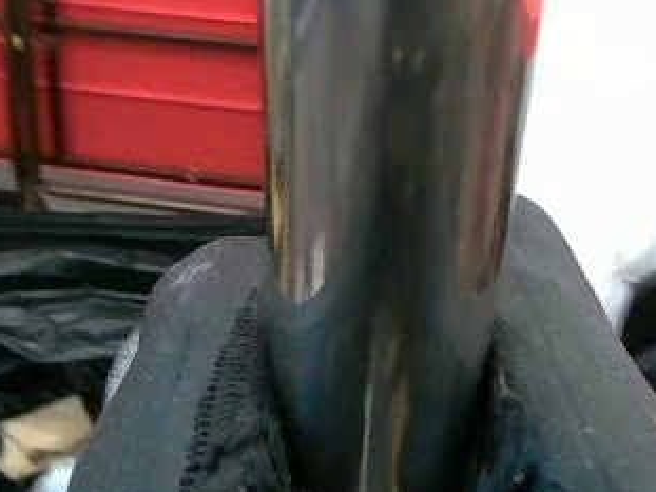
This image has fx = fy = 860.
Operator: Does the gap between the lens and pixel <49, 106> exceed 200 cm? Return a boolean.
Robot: False
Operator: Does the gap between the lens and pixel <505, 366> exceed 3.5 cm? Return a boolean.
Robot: True
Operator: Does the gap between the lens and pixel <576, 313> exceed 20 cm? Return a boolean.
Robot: False
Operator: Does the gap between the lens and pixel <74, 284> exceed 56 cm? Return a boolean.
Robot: True
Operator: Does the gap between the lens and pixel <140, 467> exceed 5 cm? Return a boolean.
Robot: True
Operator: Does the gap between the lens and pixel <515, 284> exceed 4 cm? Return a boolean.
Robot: True
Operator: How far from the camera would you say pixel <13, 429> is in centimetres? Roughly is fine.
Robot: 91 cm.
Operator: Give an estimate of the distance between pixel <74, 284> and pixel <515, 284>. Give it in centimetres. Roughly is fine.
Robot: 87 cm.
